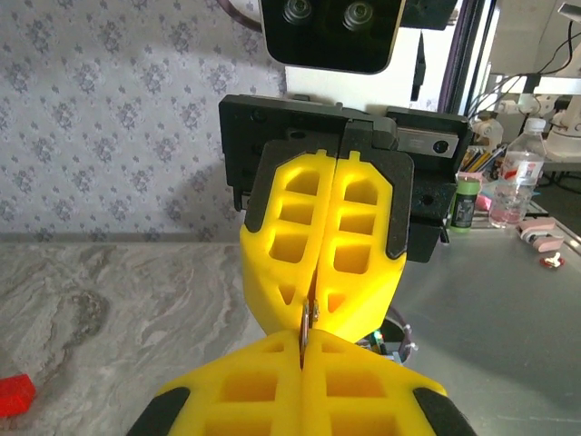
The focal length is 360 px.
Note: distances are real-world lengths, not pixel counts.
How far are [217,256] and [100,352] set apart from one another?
24.7 centimetres

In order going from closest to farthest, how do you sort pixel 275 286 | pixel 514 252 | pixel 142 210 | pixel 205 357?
pixel 275 286
pixel 205 357
pixel 514 252
pixel 142 210

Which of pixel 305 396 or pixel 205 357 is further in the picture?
pixel 205 357

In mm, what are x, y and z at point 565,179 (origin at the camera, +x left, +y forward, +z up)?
(-2252, 2934, 327)

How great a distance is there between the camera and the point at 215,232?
77.1cm

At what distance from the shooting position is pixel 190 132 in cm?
66.5

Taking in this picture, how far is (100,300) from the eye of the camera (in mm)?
549

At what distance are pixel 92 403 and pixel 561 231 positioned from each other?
0.88 meters

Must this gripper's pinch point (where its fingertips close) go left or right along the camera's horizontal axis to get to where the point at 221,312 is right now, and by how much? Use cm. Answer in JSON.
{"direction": "left", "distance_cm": 11.1}

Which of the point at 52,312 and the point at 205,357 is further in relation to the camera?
the point at 52,312

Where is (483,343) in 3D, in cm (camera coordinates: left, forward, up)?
(-26.1, 48.9, -17.3)

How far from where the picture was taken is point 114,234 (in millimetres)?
769

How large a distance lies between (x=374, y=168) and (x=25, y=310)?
24.10 inches

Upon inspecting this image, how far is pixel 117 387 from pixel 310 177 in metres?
0.43

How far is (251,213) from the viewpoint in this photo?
0.367 ft

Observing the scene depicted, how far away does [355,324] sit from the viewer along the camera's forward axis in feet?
0.33

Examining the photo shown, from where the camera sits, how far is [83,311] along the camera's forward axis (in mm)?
529

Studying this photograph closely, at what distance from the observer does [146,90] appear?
0.63 m

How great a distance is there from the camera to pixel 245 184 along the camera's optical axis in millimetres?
167

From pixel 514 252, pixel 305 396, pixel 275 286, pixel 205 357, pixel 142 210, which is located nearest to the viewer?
pixel 305 396

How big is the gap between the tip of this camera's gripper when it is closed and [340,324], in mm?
13

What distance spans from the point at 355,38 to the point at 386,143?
0.118ft

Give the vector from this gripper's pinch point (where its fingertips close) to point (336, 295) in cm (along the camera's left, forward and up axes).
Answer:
(-1.0, 0.7, 1.4)

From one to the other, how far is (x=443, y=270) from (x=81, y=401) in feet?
1.87

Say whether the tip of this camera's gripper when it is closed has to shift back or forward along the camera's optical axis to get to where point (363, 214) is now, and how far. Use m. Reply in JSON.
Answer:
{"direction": "forward", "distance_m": 0.019}

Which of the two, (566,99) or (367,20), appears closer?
(367,20)

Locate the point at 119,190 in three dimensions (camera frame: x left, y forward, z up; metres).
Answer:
(0.356, 0.719, 0.057)
